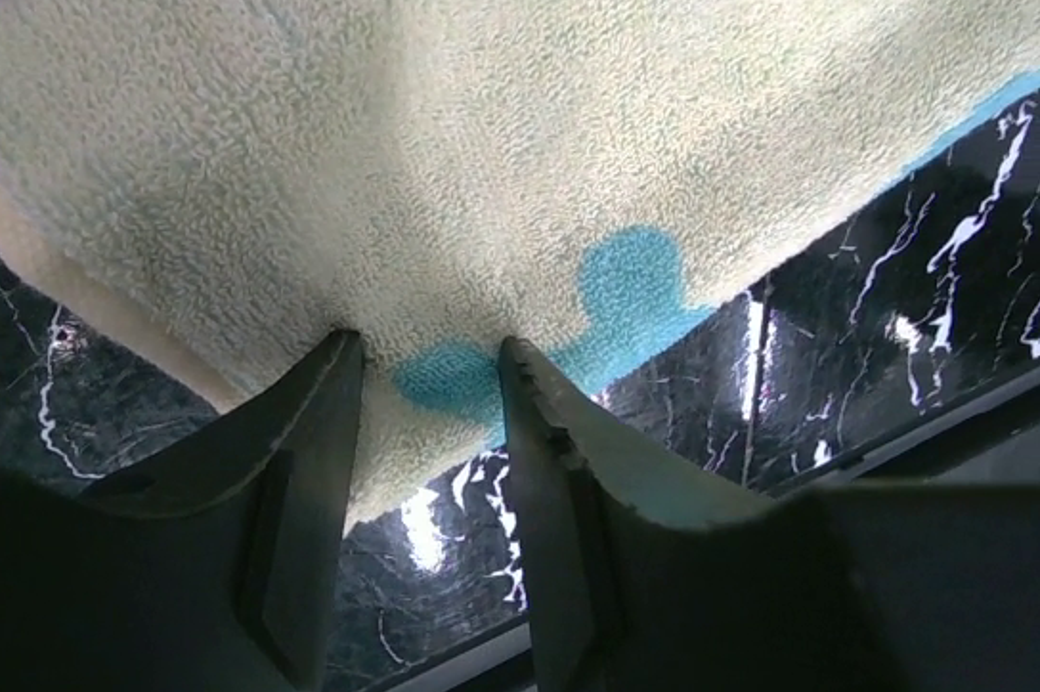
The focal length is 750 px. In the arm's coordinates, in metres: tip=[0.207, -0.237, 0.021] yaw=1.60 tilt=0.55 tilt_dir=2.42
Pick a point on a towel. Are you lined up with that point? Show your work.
Towel: pixel (448, 75)
Going straight down, the gripper lands at: (427, 359)
Error right in the picture ≈ 0.004 m
Error up in the picture ≈ 0.057 m
Picture right, in the arm's axes = (cos(yaw), sin(yaw)) = (cos(1.60), sin(1.60)) = (-0.029, 1.000)
Picture up, in the arm's axes = (-sin(yaw), cos(yaw)) = (-1.000, -0.029)
Move = error right · picture right + error up · picture up = 0.004 · (-0.029, 1.000) + 0.057 · (-1.000, -0.029) = (-0.057, 0.002) m
Target = tip + move = (0.207, -0.237) + (-0.057, 0.002) = (0.150, -0.235) m
Length of the move = √((-0.057)² + 0.002²) = 0.057 m
Lined up (within 0.02 m)? 0.057 ≥ 0.02, so no
